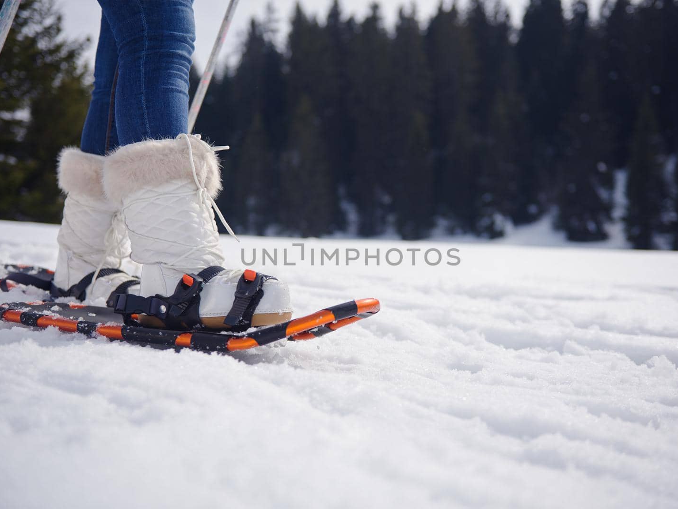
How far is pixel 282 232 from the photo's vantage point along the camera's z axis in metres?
17.3

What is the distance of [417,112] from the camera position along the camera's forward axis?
58.9 ft

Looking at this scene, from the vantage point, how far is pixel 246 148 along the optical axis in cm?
1802

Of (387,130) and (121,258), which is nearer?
(121,258)

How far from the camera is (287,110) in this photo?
20.0m

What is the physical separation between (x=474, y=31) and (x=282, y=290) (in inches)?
880

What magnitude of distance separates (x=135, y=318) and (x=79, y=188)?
0.52 m

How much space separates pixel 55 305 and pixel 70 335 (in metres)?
0.25

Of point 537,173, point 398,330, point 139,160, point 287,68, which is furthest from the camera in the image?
point 287,68

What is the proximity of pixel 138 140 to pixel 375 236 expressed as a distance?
656 inches

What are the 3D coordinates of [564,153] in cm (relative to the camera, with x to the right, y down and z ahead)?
(874, -391, 1720)

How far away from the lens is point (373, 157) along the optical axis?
18098mm

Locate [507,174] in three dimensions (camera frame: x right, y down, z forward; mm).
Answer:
(6315, -3001, 16674)

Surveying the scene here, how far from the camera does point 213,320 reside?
0.95 m

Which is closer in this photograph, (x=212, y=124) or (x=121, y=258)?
(x=121, y=258)

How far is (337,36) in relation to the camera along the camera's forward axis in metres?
20.2

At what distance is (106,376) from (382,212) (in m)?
17.6

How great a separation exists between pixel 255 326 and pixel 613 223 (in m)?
17.7

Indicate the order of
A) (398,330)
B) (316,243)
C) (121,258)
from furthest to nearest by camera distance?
(316,243) > (121,258) > (398,330)

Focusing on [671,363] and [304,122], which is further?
[304,122]

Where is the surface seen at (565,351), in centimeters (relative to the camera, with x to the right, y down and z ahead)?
(57, 24, 111)

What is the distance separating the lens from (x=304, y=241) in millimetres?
3851

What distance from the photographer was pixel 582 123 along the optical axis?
16.5m
